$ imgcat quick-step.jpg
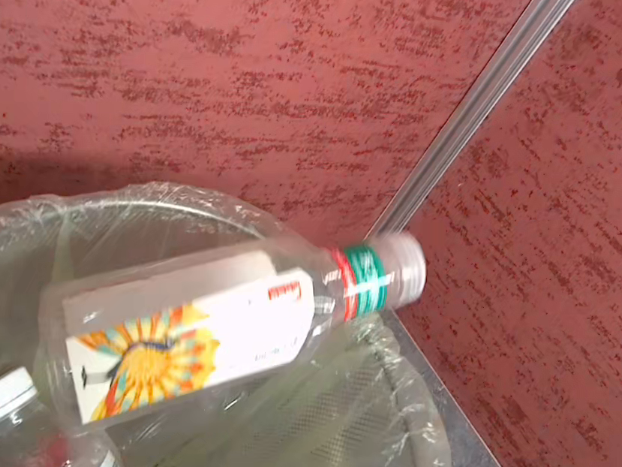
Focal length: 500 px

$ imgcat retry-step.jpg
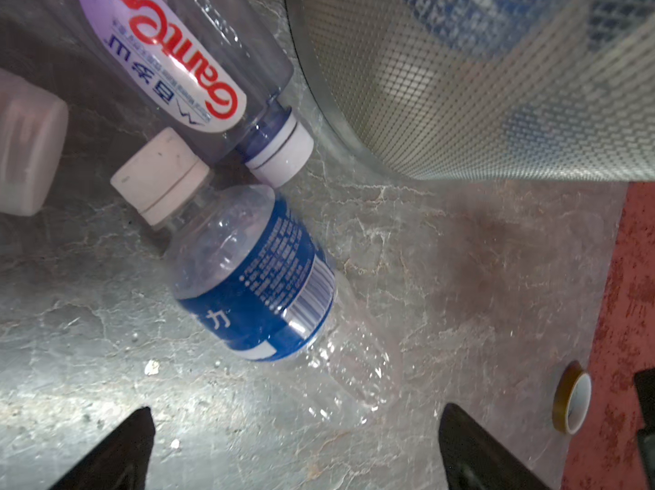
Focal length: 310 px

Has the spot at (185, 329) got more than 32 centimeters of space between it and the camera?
no

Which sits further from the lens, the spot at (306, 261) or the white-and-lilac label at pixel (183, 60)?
spot at (306, 261)

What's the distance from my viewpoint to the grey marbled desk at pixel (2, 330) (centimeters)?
11.2

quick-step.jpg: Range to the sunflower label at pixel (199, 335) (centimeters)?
23.3

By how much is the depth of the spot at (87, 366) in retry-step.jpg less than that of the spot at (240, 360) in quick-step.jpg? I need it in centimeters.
11.9

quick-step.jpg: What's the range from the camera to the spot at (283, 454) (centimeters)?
36.7

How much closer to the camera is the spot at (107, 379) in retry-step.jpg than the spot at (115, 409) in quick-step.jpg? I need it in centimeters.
9.0

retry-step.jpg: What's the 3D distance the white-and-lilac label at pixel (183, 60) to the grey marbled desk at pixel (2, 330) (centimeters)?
12.4

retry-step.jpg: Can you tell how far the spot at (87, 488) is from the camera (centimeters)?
6.1

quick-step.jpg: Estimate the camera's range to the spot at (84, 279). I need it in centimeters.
30.3

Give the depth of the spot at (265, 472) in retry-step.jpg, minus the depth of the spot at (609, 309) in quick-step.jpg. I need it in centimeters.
-45.3

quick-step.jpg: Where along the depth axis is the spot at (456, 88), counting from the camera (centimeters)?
71.6

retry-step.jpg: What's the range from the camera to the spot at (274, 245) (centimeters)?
11.3

